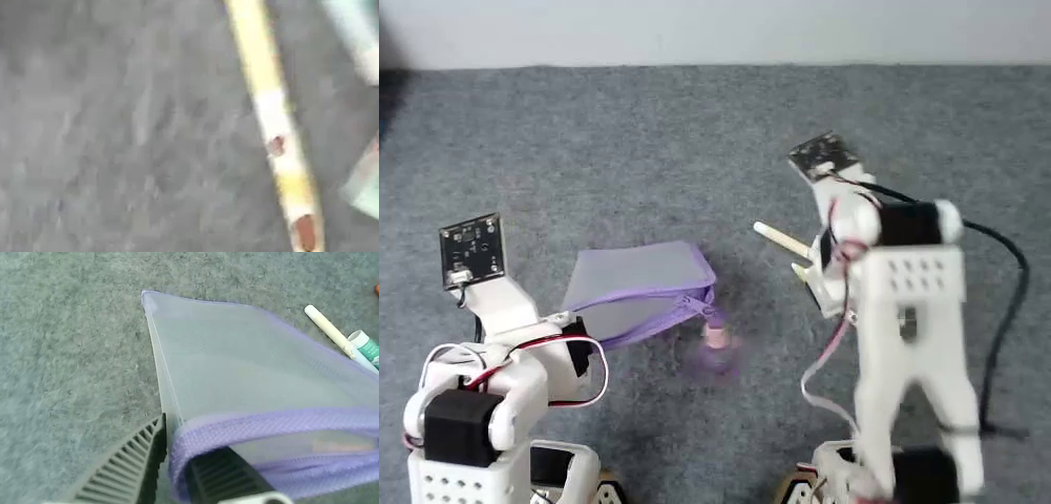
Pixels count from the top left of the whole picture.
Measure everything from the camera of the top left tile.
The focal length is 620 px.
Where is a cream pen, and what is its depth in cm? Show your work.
Pixel: (258, 82)
Edge pixels: (246, 84), (282, 75)
Span in pixels = √((282 - 246)² + (84 - 75)²) = 37 px
True span ≈ 1.4 cm
Distance = focal length · true span / span in pixels = 620 · 1.4 / 37 = 23.5 cm
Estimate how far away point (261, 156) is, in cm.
23.7
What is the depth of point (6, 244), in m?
0.244
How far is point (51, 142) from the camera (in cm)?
23.3
